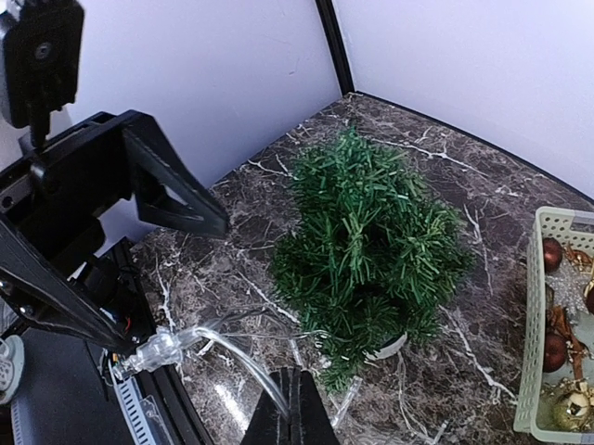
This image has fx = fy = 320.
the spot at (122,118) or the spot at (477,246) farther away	spot at (477,246)
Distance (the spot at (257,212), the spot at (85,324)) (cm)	52.4
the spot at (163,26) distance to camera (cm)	52.1
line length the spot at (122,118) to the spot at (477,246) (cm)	47.6
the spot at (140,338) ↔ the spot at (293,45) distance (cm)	73.5
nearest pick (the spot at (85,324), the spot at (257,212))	spot at (85,324)
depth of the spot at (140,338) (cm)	49.7
